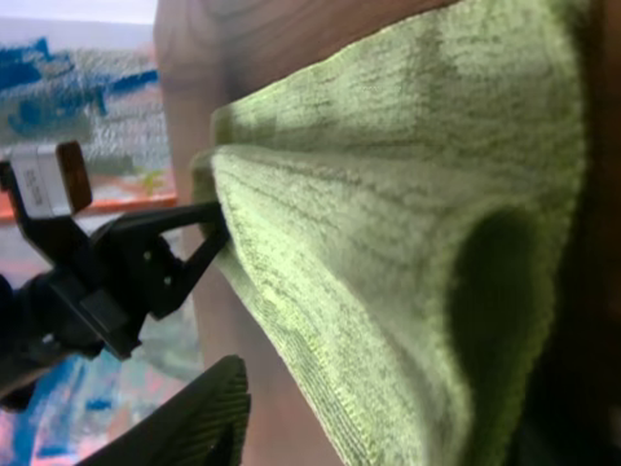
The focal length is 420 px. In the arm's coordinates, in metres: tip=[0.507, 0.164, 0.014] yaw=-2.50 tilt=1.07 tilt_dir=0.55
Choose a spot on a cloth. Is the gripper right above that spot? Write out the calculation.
Cloth: at (375, 269)
Where the gripper would land: (446, 352)
Error right in the image ~ 0.003 m
Error up in the image ~ 0.029 m
Image right, in the arm's axes = (cos(yaw), sin(yaw)) = (cos(-2.50), sin(-2.50)) = (-0.801, -0.598)
Image up, in the arm's axes = (-sin(yaw), cos(yaw)) = (0.598, -0.801)
Move = error right * image right + error up * image up = 0.003 * (-0.801, -0.598) + 0.029 * (0.598, -0.801) = (0.015, -0.025) m
Goal = tip + move = (0.507, 0.164) + (0.015, -0.025) = (0.522, 0.139) m
Length of the move = sqrt(0.015**2 + (-0.025)**2) = 0.029 m
Lined up (within 0.02 m)? 0.029 >= 0.02, so no
